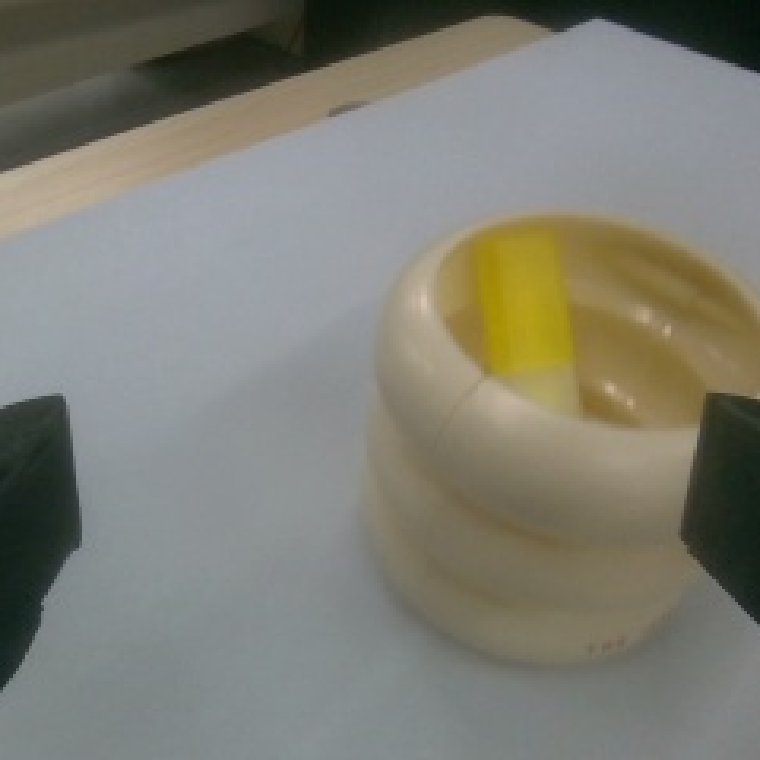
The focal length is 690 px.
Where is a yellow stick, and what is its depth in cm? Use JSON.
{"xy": [520, 315], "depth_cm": 19.6}
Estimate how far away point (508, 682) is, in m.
0.198
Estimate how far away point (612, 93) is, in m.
0.472
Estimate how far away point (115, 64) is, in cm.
151.3
